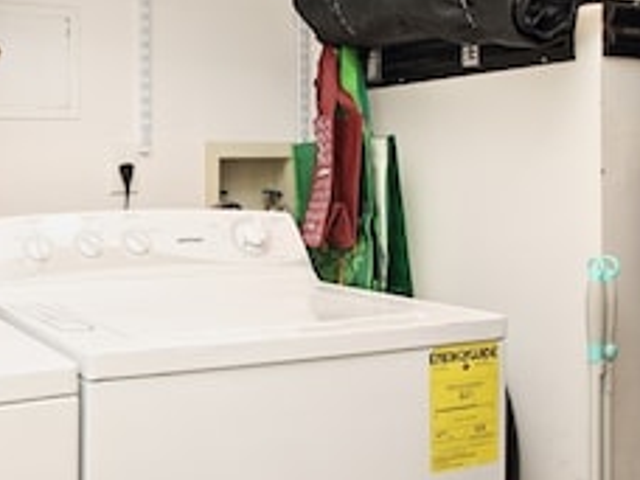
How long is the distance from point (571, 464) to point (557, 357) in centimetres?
20

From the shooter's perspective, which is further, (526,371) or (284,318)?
(526,371)

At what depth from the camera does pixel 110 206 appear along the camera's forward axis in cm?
195

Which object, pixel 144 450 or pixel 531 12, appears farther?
pixel 531 12

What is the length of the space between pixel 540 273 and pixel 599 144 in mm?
277

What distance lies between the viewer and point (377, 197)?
81.3 inches

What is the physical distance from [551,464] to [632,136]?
0.65m

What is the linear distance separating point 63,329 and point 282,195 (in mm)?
1050

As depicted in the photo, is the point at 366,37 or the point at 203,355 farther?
the point at 366,37

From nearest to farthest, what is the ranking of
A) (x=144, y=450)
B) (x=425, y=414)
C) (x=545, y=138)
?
1. (x=144, y=450)
2. (x=425, y=414)
3. (x=545, y=138)

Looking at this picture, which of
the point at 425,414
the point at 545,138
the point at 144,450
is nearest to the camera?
the point at 144,450

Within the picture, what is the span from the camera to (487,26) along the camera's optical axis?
1.62 m

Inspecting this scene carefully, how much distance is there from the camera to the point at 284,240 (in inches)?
74.9

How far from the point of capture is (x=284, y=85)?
2232mm

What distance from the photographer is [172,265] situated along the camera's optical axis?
173cm

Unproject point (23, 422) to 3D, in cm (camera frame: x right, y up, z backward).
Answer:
(-36, -22, -103)

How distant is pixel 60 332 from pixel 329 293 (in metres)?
0.62

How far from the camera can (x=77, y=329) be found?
1244 millimetres

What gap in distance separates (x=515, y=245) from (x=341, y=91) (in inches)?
20.1

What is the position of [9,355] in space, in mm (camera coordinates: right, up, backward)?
(-413, -154, -1121)

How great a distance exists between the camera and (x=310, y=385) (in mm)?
1274

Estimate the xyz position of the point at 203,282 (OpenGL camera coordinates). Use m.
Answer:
(-0.23, -0.08, -1.72)

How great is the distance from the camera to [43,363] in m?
1.08
